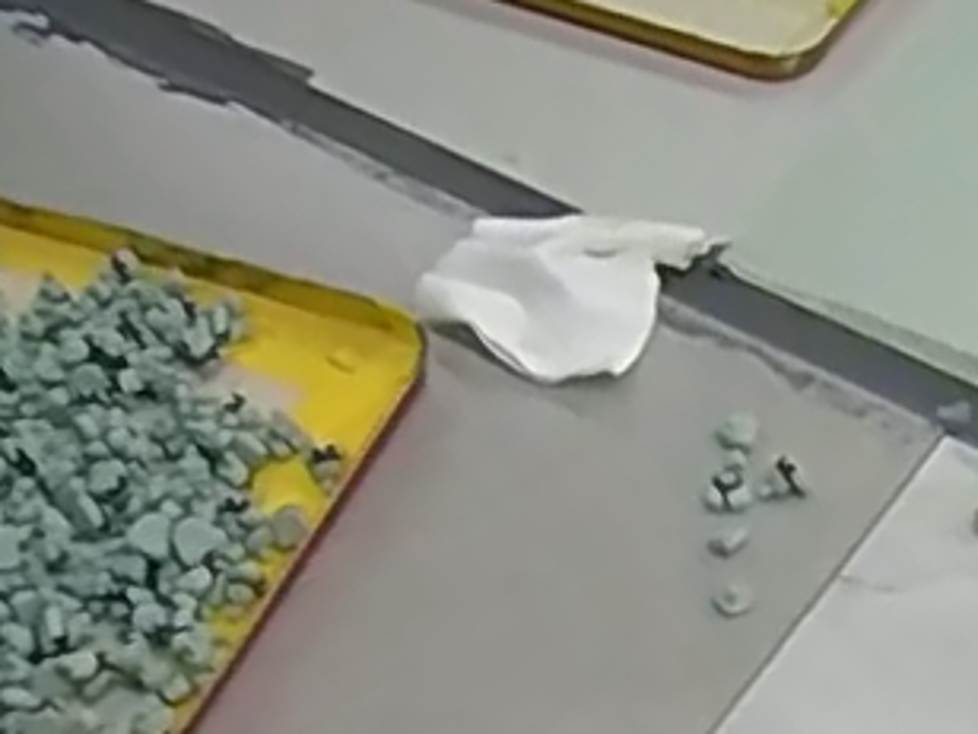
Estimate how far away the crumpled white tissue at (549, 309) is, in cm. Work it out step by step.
Endpoints: (441, 254), (705, 254)
Physical span ≈ 8.6 cm
Span in the image = 705 - 441 = 264 px
Focal length ≈ 1780 px
Depth = focal length × physical span / span in the image = 1780 × 8.6 / 264 = 58.0 cm
